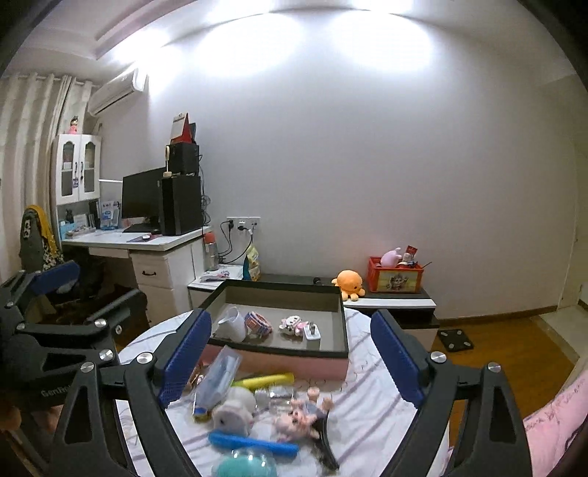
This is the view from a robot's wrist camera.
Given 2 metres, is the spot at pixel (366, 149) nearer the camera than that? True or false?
True.
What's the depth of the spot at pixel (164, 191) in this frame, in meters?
1.17 metres.
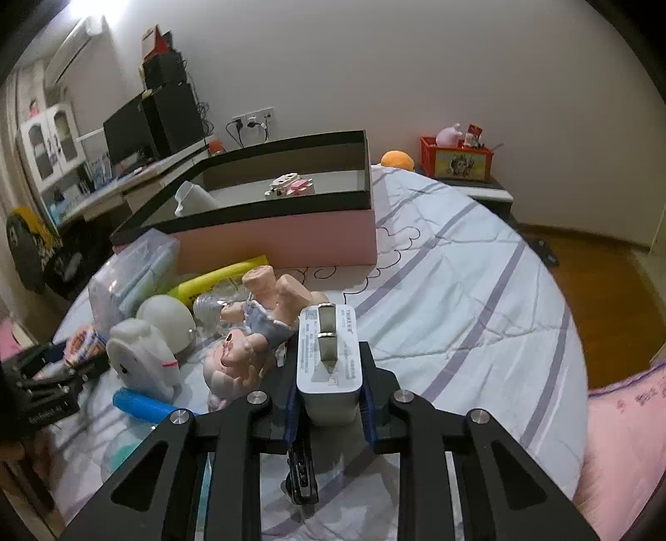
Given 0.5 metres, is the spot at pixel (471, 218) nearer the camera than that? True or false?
True.
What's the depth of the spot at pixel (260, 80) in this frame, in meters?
0.94 metres.
